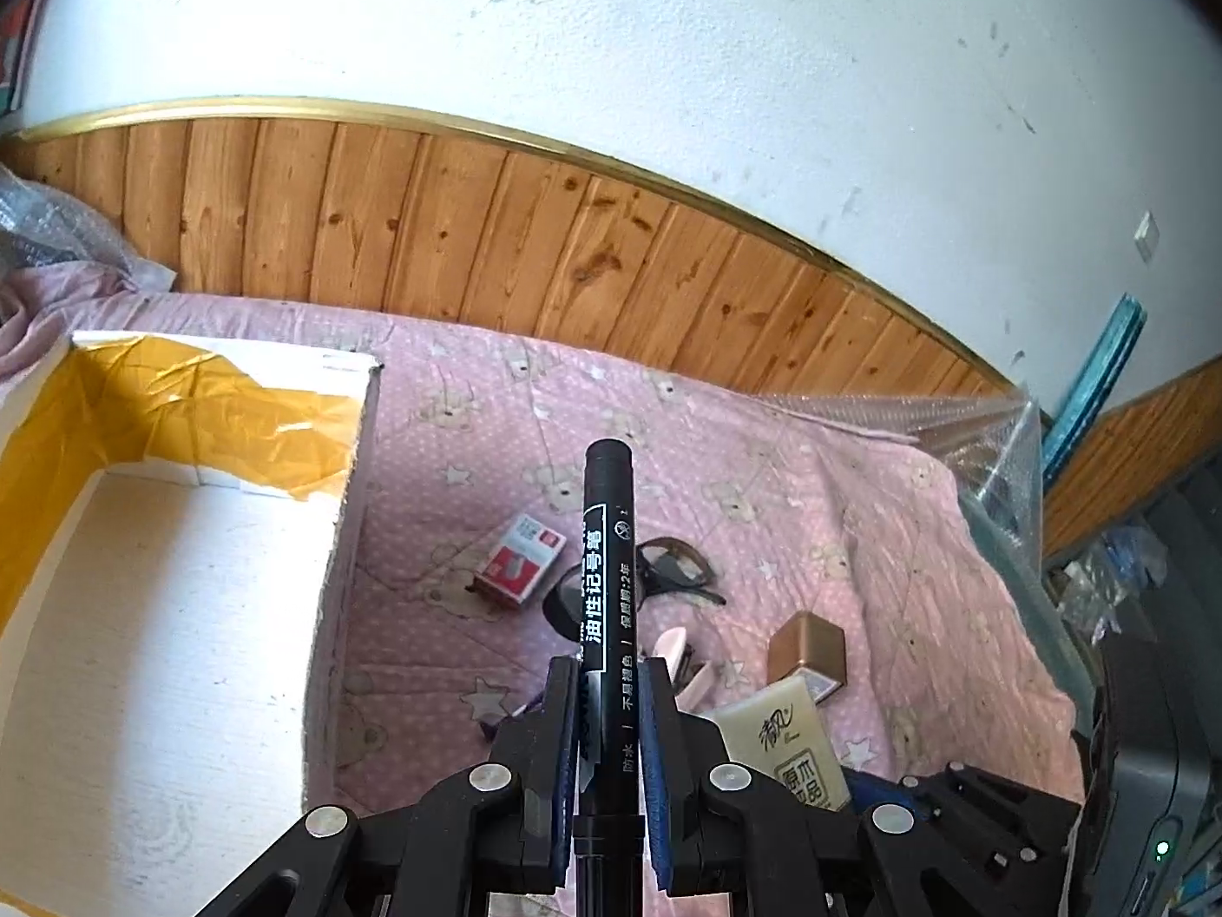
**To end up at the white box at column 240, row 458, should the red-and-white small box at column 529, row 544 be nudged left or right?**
Left.

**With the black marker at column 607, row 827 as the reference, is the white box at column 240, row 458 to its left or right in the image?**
Left.

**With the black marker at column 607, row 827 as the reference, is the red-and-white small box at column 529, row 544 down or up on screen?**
Up.

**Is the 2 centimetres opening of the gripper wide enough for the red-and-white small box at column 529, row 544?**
No.

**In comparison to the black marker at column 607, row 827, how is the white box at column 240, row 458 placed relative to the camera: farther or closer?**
Farther.

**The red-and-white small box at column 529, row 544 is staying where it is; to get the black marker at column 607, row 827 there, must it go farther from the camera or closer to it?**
Farther.

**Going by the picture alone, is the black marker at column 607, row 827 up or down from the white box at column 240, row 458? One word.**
Down.

